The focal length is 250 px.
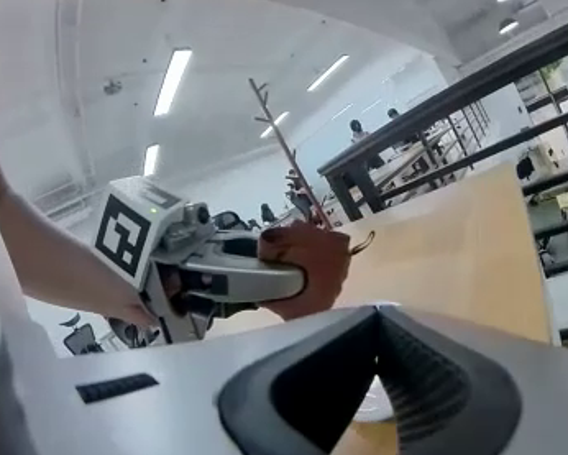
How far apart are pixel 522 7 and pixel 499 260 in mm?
6940

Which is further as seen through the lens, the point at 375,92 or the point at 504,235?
the point at 375,92

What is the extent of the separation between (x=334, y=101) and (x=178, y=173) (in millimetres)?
4047

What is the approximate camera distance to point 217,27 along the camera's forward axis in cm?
291.2

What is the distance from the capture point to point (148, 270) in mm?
207

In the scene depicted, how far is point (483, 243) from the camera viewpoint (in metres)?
0.271

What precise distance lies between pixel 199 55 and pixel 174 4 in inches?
41.34

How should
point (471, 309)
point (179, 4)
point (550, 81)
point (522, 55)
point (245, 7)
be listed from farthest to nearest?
point (550, 81) > point (245, 7) > point (179, 4) > point (522, 55) > point (471, 309)

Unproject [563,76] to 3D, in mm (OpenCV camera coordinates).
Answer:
(6877, -3802, 2863)

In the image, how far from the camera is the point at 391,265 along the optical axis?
0.414 meters

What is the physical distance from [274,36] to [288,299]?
460.9 centimetres

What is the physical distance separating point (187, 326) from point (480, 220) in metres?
0.428

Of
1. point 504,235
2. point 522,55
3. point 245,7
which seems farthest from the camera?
point 245,7

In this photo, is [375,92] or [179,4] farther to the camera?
[375,92]

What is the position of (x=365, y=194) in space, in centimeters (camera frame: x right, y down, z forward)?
(32.7, -13.2, 97.4)

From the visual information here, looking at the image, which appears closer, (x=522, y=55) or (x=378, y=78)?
(x=522, y=55)

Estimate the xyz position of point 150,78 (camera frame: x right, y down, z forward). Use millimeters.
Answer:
(-2102, -2039, 3297)

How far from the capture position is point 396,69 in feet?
13.884

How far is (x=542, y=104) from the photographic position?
3.579m

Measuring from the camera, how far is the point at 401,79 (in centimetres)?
421.7

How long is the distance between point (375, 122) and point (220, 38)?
3427 millimetres

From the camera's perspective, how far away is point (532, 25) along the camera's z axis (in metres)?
2.478

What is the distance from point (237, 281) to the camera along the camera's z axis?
212mm
